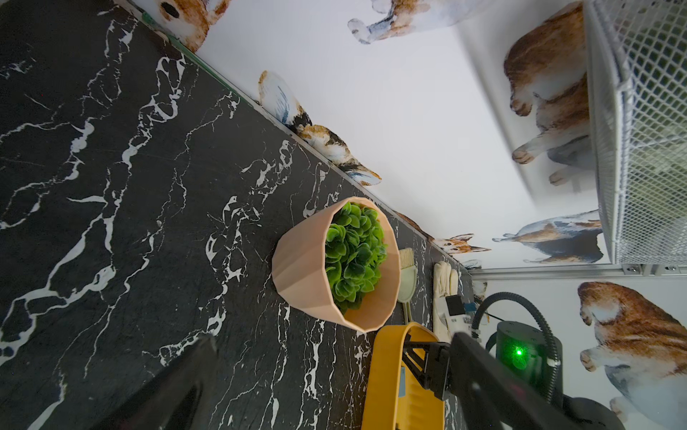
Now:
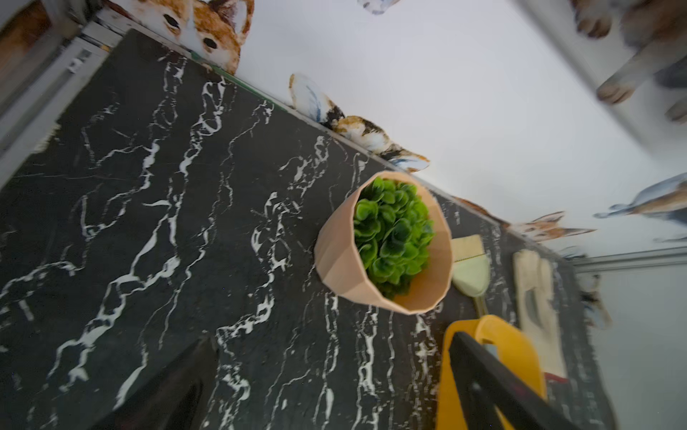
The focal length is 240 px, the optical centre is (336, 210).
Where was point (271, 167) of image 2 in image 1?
[233, 168]
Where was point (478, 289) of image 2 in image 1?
[406, 296]
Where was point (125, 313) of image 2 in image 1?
[36, 338]
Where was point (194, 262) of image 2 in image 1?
[135, 273]
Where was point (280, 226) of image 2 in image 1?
[238, 233]
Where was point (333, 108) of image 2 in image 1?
[301, 113]
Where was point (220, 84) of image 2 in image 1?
[179, 62]
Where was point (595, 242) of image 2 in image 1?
[488, 258]
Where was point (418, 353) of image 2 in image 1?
[356, 355]
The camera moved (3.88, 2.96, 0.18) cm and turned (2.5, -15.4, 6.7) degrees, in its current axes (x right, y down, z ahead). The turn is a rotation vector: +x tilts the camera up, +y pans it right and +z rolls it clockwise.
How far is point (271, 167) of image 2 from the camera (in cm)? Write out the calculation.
In image 1: (233, 168)
Lens distortion: small
Without the rotation = (233, 168) rotated by (-2.5, 15.4, -6.7) degrees = (300, 189)
Parallax in x = 300 - 271 = 29 px
Pixels from centre = 300 - 336 = -36 px
Depth = (focal length · move right - pixels from centre · move ahead) / parallax = (240 · 3.88 - (-36) · 0.18) / 29 = (931.2 - (-6.48)) / 29 = 937.68 / 29 = 32.3 cm
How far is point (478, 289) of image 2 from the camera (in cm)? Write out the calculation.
In image 1: (406, 296)
Lens distortion: small
Without the rotation = (406, 296) rotated by (-2.5, 15.4, -6.7) degrees = (498, 306)
Parallax in x = 498 - 478 = 20 px
Pixels from centre = 498 - 336 = 162 px
Depth = (focal length · move right - pixels from centre · move ahead) / parallax = (240 · 3.88 - 162 · 0.18) / 20 = (931.2 - 29.16) / 20 = 902.04 / 20 = 45.1 cm
